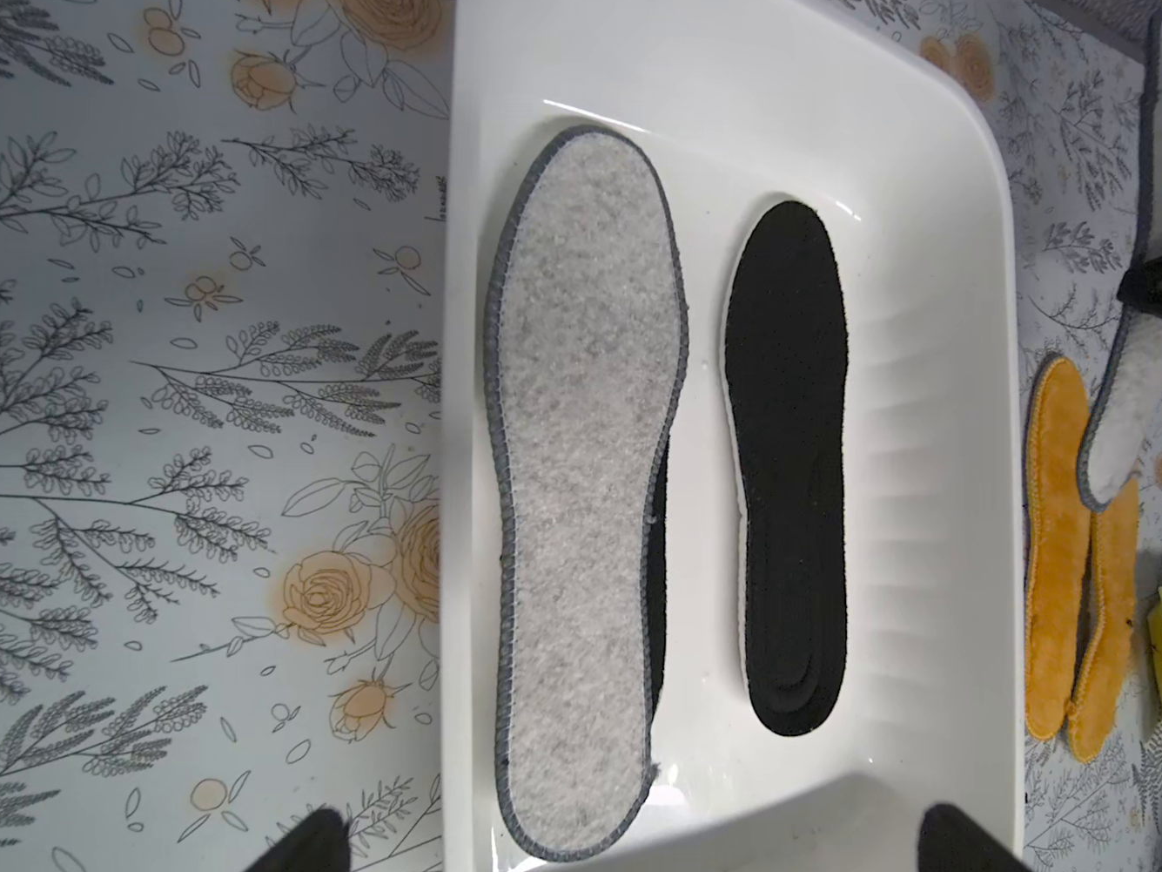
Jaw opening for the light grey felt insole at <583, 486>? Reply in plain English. Roughly 6.6 cm.
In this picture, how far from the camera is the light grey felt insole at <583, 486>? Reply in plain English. I'd say 21.6 cm.
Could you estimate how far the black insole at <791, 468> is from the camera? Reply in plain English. 27.6 cm or so.
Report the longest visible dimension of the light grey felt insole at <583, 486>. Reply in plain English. I make the light grey felt insole at <583, 486> about 25.8 cm.
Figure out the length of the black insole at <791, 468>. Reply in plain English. Maybe 23.6 cm.
